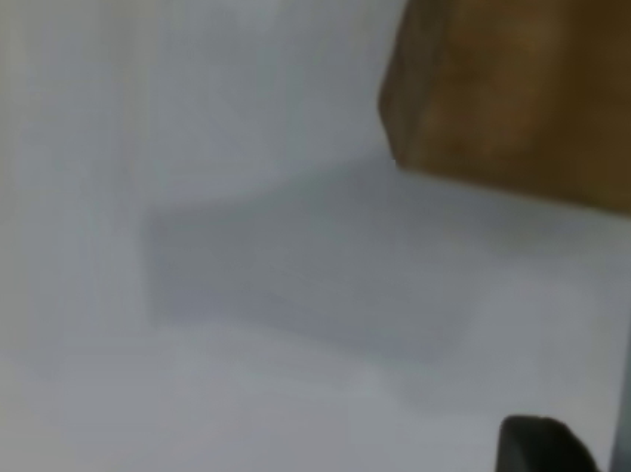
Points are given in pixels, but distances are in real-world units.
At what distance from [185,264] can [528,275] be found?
0.210 feet

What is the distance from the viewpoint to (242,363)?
17.9 centimetres

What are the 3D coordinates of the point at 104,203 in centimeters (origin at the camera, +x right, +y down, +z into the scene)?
(-3.8, -0.6, 16.1)

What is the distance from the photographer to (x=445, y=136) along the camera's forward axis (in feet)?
0.429

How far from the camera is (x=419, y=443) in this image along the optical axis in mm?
189

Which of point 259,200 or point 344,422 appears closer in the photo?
point 259,200

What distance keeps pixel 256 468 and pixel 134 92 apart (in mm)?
86

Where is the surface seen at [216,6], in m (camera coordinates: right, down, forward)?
(-0.016, -0.037, 0.146)

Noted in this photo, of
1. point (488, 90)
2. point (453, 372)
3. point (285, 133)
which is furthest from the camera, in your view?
point (453, 372)

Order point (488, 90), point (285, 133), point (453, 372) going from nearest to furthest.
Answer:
point (488, 90)
point (285, 133)
point (453, 372)

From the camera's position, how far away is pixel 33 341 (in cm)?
17.4

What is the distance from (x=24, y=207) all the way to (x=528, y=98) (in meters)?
0.089

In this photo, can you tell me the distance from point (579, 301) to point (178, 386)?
3.13 inches

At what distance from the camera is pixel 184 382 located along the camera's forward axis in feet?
0.590

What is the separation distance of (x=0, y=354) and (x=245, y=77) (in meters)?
0.075

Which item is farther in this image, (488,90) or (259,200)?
(259,200)

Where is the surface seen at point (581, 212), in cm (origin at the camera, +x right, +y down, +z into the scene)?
(4.8, -0.4, 16.7)

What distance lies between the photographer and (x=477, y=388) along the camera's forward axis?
7.23 inches

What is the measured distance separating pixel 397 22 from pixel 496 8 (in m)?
0.029

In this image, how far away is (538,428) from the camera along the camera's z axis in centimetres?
12.2

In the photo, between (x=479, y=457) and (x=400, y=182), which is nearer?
(x=400, y=182)

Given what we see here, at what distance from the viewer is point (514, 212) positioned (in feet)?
0.548

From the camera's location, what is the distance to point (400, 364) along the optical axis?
18.0 centimetres
